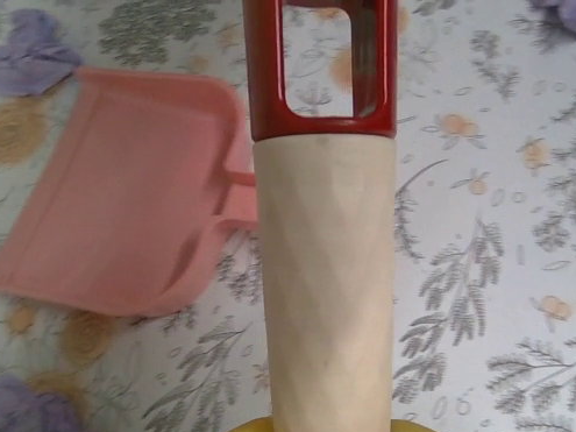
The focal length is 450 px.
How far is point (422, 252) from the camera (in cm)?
23.9
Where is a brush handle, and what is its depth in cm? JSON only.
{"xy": [326, 185], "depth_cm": 6.5}
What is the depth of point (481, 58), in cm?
27.5
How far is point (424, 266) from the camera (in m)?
0.24
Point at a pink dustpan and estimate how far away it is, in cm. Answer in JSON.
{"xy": [140, 197], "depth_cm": 25.5}
